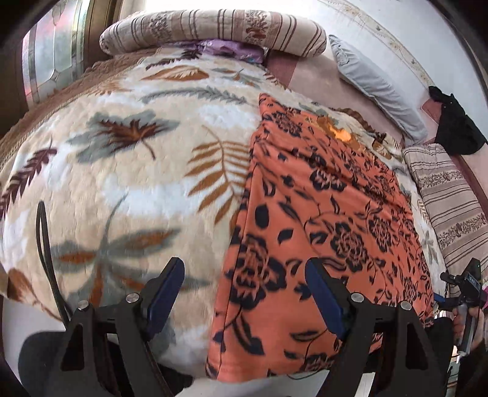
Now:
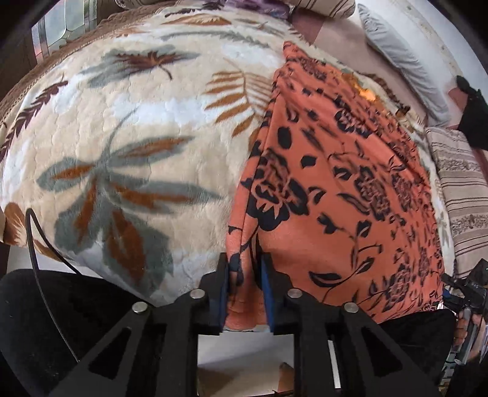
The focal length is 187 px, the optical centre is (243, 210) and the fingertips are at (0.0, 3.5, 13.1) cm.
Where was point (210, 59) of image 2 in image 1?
[189, 128]
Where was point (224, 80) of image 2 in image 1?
[204, 155]
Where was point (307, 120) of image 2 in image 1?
[284, 189]
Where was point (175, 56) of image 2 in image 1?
[156, 126]
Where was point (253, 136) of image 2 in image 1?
[233, 221]
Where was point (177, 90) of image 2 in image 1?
[161, 173]
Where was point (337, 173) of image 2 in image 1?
[313, 239]
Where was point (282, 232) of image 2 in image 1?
[263, 307]
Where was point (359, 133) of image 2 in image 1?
[334, 188]
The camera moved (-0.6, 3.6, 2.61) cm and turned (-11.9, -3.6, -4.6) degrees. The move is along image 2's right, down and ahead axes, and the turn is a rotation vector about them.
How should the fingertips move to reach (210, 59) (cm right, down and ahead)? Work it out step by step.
Same point in image 1: (189, 128)
Lens distortion: too large to triangulate
Estimated depth ≈ 19.3 cm
Right of the camera ≈ -4.6 cm
Down from the camera ≈ -20.7 cm
From the fingertips = (right, down, depth) − fingertips = (-4.6, -20.7, 19.3) − (0.0, 3.5, 13.1) = (-4.6, -24.2, 6.2) cm
If I closed now, would that point be between the fingertips? no
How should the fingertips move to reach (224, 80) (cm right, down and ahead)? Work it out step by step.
Same point in image 1: (204, 155)
Lens distortion: too large to triangulate
Estimated depth ≈ 17.9 cm
Right of the camera ≈ -2.2 cm
Down from the camera ≈ -15.0 cm
From the fingertips = (right, down, depth) − fingertips = (-2.2, -15.0, 17.9) − (0.0, 3.5, 13.1) = (-2.2, -18.5, 4.8) cm
If I closed now, would that point be between the fingertips? no
